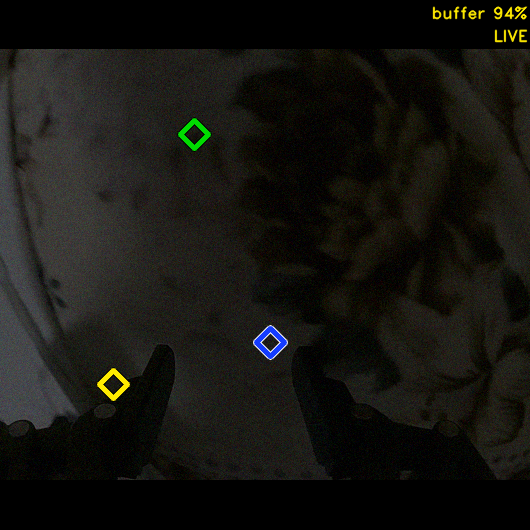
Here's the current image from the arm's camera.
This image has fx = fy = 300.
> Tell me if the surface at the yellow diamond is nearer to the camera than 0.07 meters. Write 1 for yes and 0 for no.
0
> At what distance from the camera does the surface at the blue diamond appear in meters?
~0.108 meters.
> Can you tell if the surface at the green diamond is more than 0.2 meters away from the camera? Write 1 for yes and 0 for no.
0
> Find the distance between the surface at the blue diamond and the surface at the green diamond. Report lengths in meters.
~0.075 meters.
